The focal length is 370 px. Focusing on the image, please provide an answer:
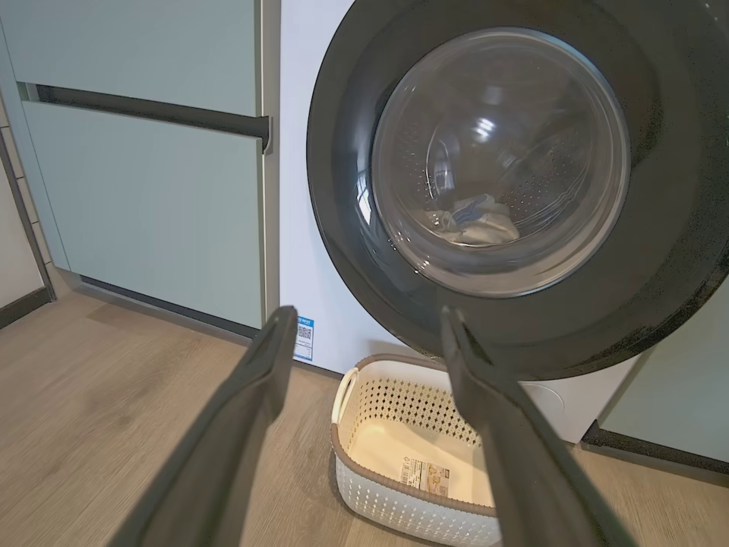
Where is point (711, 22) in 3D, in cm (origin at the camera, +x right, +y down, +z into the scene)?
(24.5, -17.7, 23.6)

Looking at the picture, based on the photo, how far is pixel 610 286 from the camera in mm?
358

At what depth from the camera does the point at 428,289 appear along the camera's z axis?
0.534m

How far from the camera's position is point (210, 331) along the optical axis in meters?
0.878

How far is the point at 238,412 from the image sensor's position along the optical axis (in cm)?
7.2

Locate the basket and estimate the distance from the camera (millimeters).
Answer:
(409, 455), 650 millimeters

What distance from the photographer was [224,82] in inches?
20.88

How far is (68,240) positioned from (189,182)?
42.3 centimetres

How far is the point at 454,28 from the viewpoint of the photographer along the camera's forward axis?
393mm

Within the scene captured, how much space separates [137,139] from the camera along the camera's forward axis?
24.89 inches

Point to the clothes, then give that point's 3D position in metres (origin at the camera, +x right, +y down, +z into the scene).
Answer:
[474,222], at (0.158, -0.072, 0.525)

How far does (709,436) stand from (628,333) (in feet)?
1.448

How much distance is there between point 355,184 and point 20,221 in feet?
2.708

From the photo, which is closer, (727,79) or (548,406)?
(727,79)

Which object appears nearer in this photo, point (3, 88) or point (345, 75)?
point (345, 75)

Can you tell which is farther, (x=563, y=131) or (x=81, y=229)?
(x=81, y=229)

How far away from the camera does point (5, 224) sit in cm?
80.0

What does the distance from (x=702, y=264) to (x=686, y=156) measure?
0.299ft

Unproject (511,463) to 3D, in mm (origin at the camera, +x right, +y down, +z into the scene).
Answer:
(25, 33, 63)

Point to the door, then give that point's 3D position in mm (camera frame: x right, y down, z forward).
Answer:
(691,191), at (269, -68, 289)
